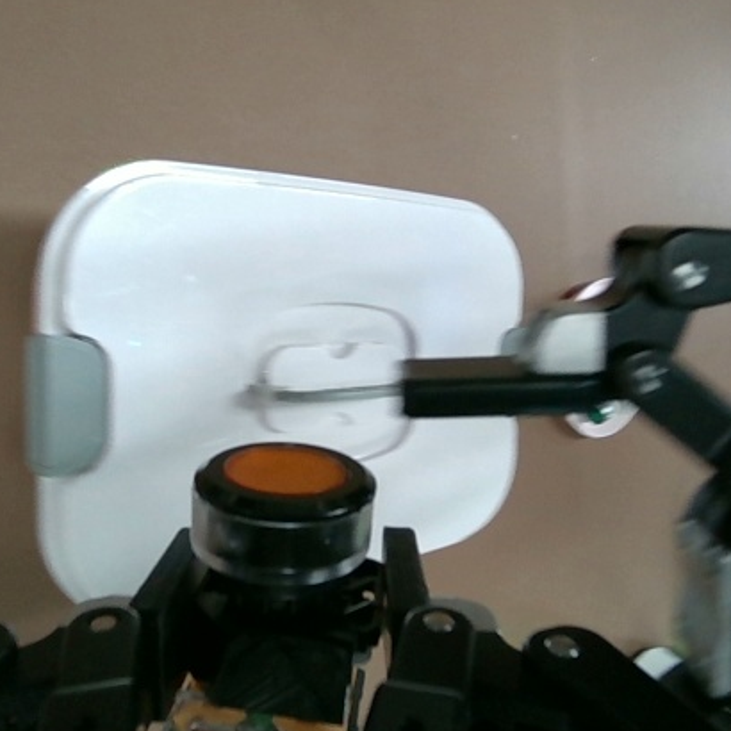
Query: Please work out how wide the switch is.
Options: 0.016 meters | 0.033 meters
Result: 0.033 meters
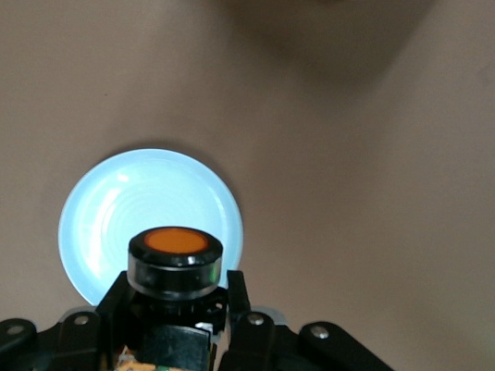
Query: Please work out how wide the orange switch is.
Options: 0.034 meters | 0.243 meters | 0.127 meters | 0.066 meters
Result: 0.034 meters
